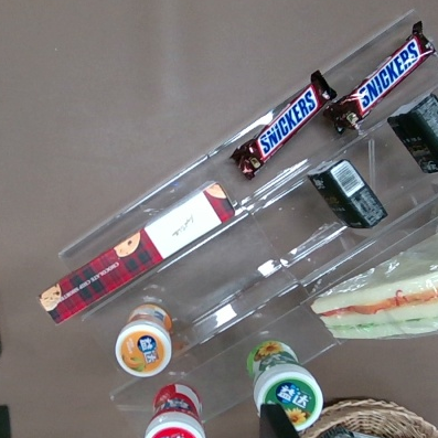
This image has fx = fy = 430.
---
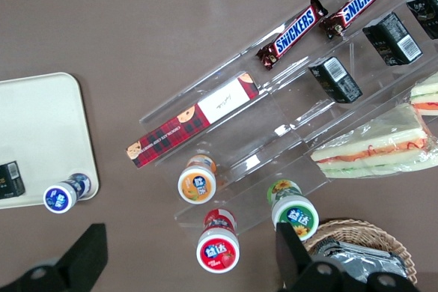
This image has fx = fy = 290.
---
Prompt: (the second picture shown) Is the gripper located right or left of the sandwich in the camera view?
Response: Left.

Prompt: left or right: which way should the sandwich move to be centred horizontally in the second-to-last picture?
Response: Left.

